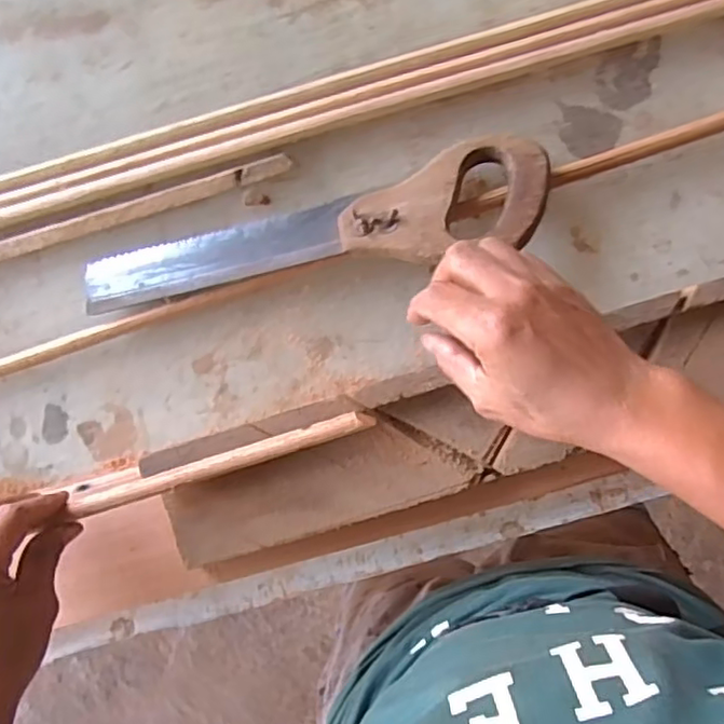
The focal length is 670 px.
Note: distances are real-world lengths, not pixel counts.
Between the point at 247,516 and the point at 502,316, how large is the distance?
0.241m

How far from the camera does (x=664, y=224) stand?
0.521 metres

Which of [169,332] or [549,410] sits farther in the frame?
[169,332]

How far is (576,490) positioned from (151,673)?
1.225 metres

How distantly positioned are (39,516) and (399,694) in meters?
0.260

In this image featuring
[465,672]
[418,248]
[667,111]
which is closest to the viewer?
[465,672]

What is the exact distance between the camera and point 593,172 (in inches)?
19.72

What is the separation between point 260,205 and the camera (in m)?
0.521

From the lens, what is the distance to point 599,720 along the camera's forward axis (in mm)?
294

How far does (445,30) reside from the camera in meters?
0.527

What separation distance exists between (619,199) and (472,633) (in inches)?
13.46

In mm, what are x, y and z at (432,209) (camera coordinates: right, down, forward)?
(51, -110, 485)

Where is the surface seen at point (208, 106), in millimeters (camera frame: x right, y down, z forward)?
(-121, -201, 534)

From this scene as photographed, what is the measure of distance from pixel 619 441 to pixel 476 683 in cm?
14.9

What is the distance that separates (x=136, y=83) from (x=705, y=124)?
439mm

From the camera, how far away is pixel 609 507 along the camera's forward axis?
0.522m

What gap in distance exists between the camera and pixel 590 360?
14.38 inches

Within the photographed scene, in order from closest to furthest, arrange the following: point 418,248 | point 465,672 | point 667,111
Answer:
1. point 465,672
2. point 418,248
3. point 667,111

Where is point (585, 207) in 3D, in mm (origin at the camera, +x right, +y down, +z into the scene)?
(175, -121, 521)

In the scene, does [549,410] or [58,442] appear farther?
[58,442]

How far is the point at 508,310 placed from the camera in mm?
362

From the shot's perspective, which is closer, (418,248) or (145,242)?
(418,248)

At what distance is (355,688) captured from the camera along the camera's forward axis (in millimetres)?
518
